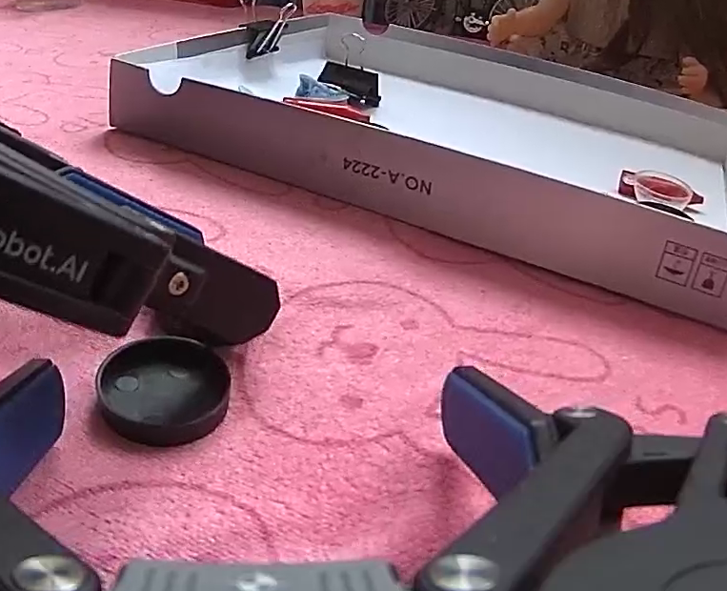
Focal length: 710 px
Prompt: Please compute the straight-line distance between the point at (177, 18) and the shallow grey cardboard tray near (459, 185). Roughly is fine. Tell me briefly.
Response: Estimated: 18in.

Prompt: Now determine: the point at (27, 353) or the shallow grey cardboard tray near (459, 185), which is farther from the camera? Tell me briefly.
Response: The shallow grey cardboard tray near (459, 185) is the more distant one.

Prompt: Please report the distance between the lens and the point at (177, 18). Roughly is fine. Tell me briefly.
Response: I'd say 24in.

